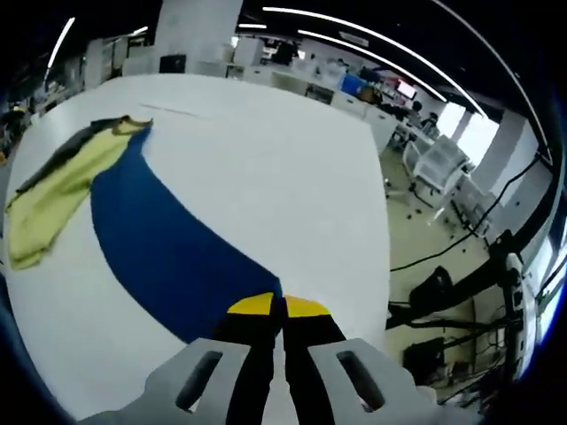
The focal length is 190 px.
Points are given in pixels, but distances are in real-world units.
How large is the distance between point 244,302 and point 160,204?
0.515 feet

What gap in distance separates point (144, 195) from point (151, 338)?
16.2 centimetres

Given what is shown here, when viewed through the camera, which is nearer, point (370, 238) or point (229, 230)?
point (229, 230)

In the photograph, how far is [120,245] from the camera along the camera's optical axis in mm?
138

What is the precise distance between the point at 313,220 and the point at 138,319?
0.737 feet

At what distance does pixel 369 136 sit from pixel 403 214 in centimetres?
149.4

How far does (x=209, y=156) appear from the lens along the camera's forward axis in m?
0.281

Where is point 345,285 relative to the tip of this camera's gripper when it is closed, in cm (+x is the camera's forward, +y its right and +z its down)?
(5.5, 5.9, 2.3)

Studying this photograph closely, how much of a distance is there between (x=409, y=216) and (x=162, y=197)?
2.142 metres

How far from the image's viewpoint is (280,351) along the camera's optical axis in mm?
125

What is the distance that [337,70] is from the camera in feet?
5.371

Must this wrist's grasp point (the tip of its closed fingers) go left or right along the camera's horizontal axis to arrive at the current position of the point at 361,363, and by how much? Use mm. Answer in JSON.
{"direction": "right", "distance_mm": 21}

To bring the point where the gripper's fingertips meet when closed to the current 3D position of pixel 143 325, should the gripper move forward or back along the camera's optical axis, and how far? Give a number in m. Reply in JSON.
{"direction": "back", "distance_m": 0.021}

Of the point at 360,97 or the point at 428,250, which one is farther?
the point at 360,97

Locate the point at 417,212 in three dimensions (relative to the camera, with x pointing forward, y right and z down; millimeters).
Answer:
(1816, 1654, -10)

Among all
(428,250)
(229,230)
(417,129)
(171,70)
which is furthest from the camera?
(417,129)

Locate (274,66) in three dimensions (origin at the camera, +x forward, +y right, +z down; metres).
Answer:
(2.058, -0.079, -2.056)

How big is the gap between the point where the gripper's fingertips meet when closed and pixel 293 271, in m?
0.056

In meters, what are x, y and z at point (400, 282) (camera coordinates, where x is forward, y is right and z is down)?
(1.117, 0.891, 0.520)

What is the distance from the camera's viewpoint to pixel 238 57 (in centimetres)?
178.6

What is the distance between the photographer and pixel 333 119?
604 millimetres

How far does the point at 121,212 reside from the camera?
159mm

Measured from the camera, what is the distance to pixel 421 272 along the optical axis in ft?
4.012

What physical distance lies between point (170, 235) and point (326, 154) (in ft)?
1.099

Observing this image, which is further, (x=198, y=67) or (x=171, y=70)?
(x=198, y=67)

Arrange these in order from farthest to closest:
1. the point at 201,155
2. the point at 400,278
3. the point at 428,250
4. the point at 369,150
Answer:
the point at 428,250 → the point at 400,278 → the point at 369,150 → the point at 201,155

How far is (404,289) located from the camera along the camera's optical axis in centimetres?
108.7
